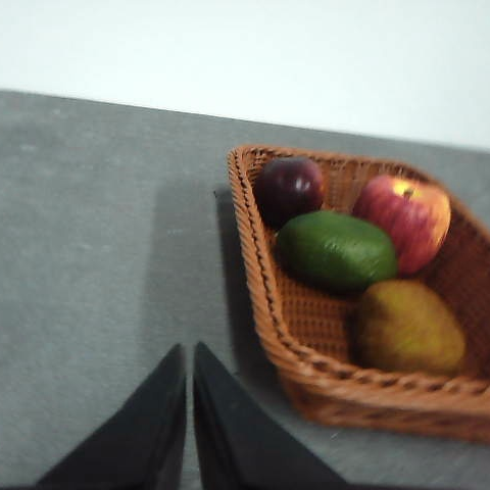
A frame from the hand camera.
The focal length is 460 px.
Would shoving the kiwifruit leftward bring it closer to the middle of the picture?
a. no b. yes

b

Suppose the kiwifruit gets flicked horizontally so it leaves the picture as soon as possible. Does it go left or right?
a. left b. right

b

